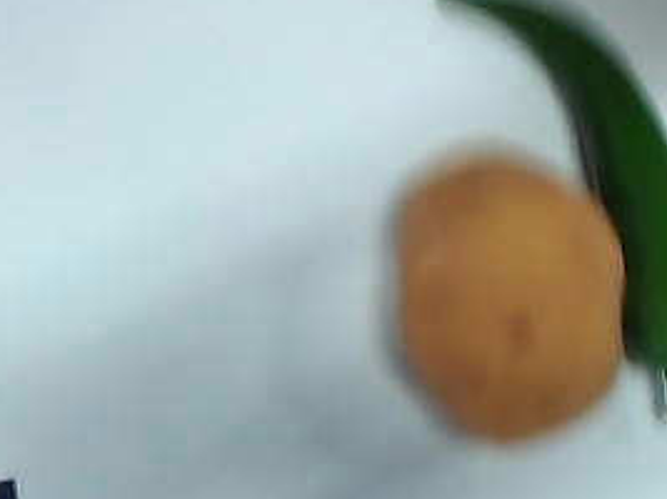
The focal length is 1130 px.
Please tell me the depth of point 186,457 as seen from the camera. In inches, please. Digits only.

14

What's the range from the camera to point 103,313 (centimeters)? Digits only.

37

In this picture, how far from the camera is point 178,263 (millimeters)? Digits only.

373

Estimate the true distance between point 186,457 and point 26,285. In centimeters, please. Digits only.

8

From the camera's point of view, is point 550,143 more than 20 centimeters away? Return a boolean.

true

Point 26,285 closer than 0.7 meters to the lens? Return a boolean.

true

